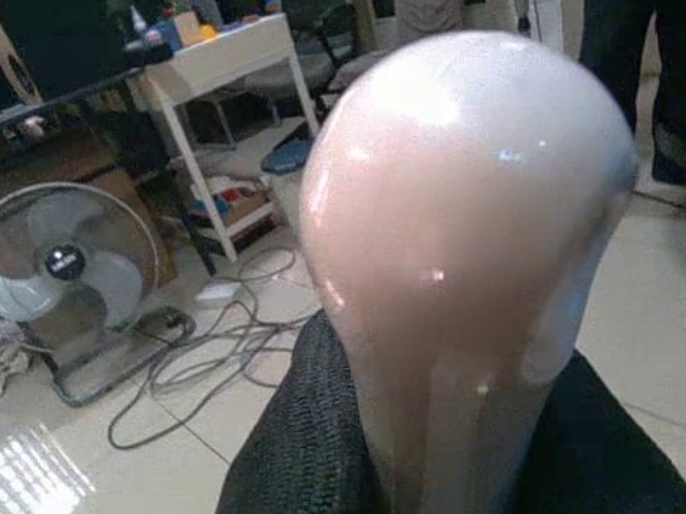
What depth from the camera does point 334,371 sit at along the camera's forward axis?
65 mm

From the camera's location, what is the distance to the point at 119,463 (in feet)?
3.968

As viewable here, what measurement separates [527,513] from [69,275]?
59.28 inches

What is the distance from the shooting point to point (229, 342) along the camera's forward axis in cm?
148.9

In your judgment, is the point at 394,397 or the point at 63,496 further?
the point at 63,496

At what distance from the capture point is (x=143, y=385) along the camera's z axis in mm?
1426

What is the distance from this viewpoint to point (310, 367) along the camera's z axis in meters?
0.067

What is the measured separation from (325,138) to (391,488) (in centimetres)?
3.9

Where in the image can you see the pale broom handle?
(467, 272)

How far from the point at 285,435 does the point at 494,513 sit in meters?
0.027

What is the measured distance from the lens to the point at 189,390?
1.363 meters

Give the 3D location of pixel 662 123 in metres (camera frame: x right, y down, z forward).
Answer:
(0.573, -0.239, 1.011)

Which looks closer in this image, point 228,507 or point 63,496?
point 228,507

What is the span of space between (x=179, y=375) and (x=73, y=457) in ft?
0.931

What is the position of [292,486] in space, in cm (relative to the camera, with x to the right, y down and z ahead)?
(-0.5, 2.3, 5.7)

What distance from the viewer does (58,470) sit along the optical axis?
4.086 feet

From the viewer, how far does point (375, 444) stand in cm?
6.1
